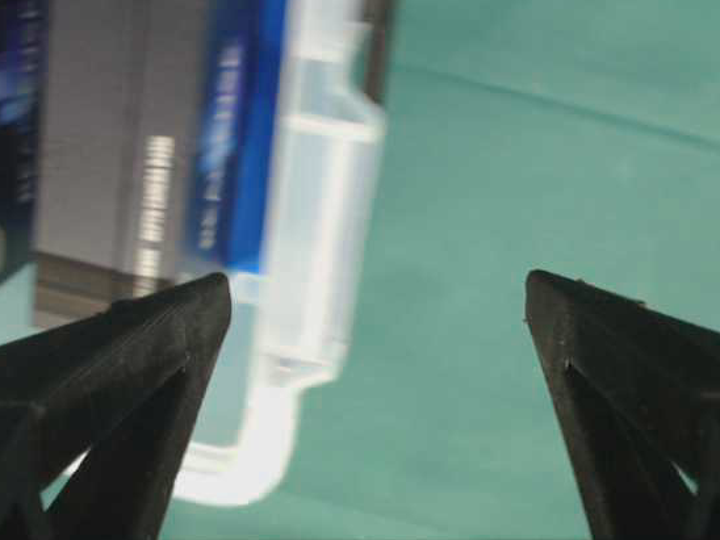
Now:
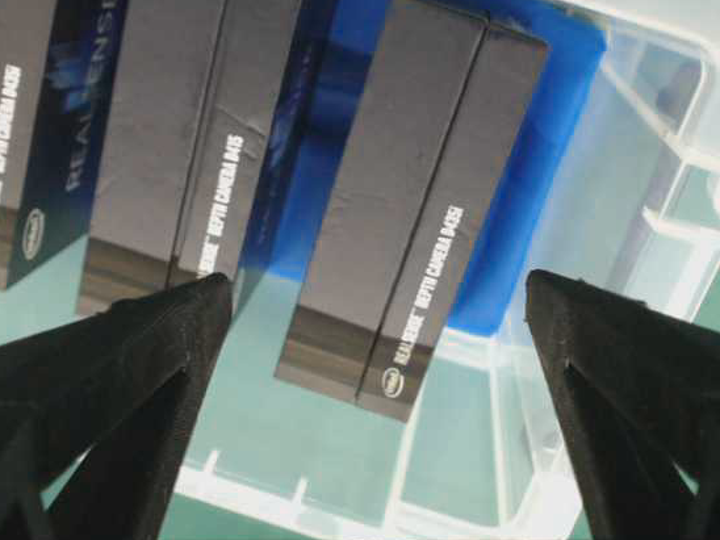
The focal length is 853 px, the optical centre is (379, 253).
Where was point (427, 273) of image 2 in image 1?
[148, 206]
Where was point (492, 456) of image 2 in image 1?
[255, 379]
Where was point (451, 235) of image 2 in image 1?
[165, 166]
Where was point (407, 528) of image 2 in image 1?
hidden
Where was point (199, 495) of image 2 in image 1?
out of view
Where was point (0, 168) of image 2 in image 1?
out of view
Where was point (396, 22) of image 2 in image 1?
out of view
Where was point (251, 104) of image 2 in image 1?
out of view
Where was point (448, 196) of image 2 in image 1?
[153, 127]
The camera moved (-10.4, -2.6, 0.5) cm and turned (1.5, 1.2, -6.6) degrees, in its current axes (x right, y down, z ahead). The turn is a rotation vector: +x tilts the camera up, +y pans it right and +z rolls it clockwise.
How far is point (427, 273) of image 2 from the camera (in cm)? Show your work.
In image 1: (148, 206)
Lens distortion: small
Corrected for the turn = (148, 206) rotated by (-1.5, -1.2, 6.6) degrees = (135, 201)
Parallax in x = 135 − 427 = -292 px
Pixels from centre = 135 − 379 = -244 px
Depth = (focal length × move right − pixels from centre × move ahead) ÷ parallax = (853 × (-10.4) − (-244) × 0.5) ÷ (-292) = (-8871.2 − (-122)) ÷ (-292) = -8749.2 ÷ (-292) = 30.0 cm
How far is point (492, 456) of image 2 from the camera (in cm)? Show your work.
In image 1: (255, 379)
Lens distortion: small
Corrected for the turn = (255, 379) rotated by (-1.5, -1.2, 6.6) degrees = (221, 386)
Parallax in x = 221 − 492 = -271 px
Pixels from centre = 221 − 379 = -158 px
Depth = (focal length × move right − pixels from centre × move ahead) ÷ parallax = (853 × (-10.4) − (-158) × 0.5) ÷ (-271) = (-8871.2 − (-79)) ÷ (-271) = -8792.2 ÷ (-271) = 32.4 cm
